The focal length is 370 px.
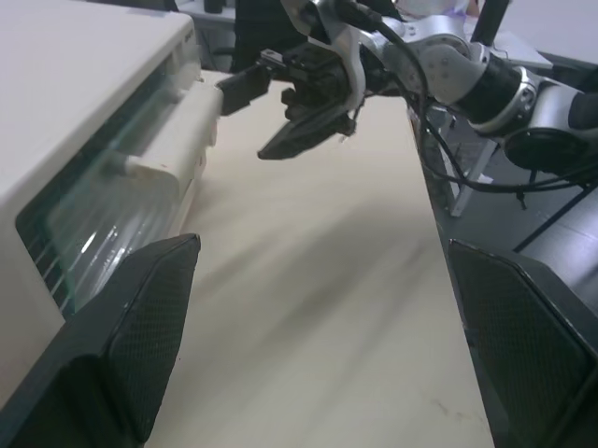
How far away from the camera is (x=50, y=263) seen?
17.2cm

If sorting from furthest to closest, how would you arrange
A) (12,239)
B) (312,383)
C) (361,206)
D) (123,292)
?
1. (361,206)
2. (312,383)
3. (12,239)
4. (123,292)

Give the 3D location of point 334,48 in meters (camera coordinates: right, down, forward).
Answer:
(0.026, -0.128, 0.263)

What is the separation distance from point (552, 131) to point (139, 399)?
1.218 feet

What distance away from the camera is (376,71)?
32.3cm

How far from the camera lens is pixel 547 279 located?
0.07 metres

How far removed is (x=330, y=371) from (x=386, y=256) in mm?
142

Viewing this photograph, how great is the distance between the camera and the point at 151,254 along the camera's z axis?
0.253ft

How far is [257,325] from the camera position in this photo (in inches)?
11.82

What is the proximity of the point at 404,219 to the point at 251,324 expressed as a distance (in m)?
0.22

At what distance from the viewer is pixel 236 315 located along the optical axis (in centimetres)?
30.6

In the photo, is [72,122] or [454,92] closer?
[72,122]

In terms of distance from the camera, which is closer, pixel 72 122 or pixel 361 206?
pixel 72 122

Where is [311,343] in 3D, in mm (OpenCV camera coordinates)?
(10, 94, 293)

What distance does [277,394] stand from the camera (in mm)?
260

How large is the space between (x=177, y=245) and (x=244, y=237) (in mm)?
291

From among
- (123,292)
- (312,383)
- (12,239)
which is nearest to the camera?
(123,292)

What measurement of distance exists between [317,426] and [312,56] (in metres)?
0.27

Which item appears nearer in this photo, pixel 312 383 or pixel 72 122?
pixel 72 122

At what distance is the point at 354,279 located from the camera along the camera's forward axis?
347mm

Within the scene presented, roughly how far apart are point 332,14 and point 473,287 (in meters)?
0.22

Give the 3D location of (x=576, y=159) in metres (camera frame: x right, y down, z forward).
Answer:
(0.248, -0.059, 0.323)

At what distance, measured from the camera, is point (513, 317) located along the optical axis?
0.07 metres
